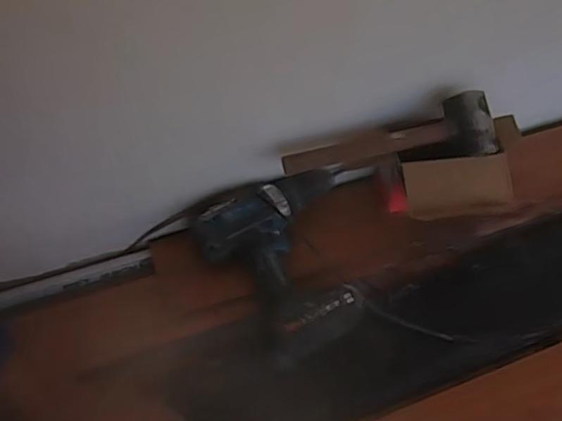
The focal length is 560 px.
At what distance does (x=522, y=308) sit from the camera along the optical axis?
0.680m

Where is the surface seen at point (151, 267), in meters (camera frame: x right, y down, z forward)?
(-0.159, 0.071, 0.692)

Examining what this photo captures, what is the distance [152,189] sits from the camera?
26.77 inches

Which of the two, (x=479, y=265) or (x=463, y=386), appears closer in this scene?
(x=463, y=386)

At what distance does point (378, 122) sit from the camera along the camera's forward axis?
69.6 cm

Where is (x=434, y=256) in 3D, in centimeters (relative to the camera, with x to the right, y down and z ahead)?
(19.5, 5.9, 71.6)

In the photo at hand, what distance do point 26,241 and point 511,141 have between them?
2.044 feet

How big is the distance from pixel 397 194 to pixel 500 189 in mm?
125

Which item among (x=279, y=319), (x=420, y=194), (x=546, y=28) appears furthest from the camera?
(x=546, y=28)

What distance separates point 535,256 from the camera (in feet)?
2.351

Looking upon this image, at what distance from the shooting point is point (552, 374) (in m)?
0.616

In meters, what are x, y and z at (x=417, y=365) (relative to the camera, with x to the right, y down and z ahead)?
(0.153, 0.173, 0.626)

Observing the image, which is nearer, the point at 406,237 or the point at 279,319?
the point at 279,319

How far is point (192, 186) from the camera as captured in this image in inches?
27.03

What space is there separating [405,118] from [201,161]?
257mm

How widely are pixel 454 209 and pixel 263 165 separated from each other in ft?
0.759

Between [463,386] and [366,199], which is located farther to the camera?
[366,199]

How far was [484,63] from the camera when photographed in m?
0.761

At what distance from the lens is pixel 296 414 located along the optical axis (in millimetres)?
606

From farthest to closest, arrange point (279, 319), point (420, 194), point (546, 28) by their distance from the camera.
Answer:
point (546, 28) → point (420, 194) → point (279, 319)

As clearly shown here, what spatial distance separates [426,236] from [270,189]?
21.0cm

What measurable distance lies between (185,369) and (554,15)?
0.637 metres

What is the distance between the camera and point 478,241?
2.377ft
